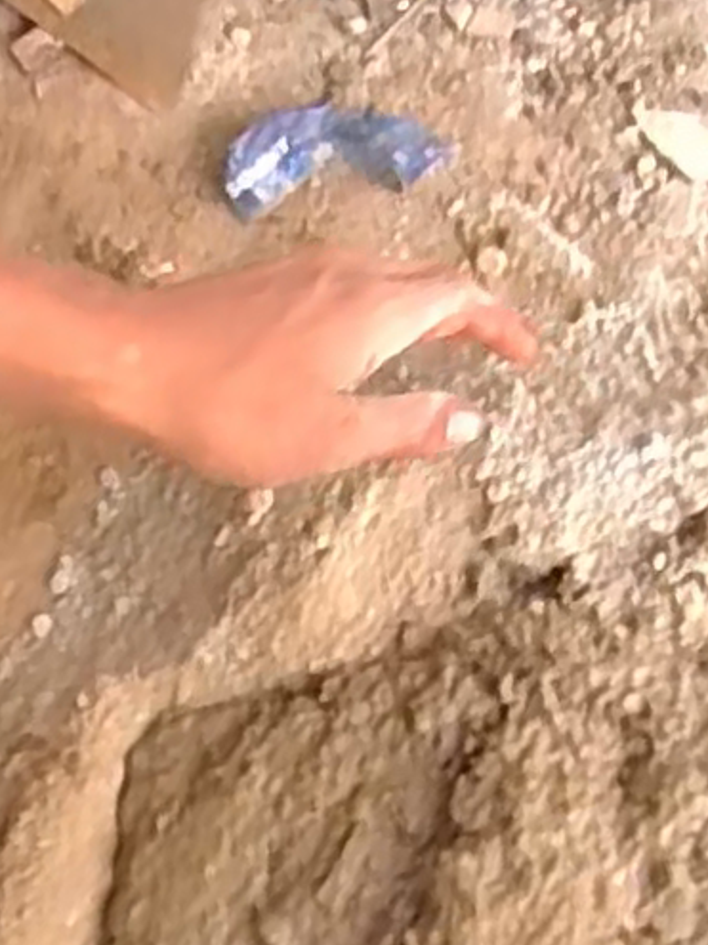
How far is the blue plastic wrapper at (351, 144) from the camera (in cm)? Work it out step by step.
Endpoints: (221, 182), (439, 139)
Real span ≈ 11.9 cm
Apparent span = √((439 - 221)² + (182 - 139)²) = 222 px
Focal length ≈ 1300 px
Distance from the camera = focal length × real span / apparent span = 1300 × 11.9 / 222 = 69.7 cm
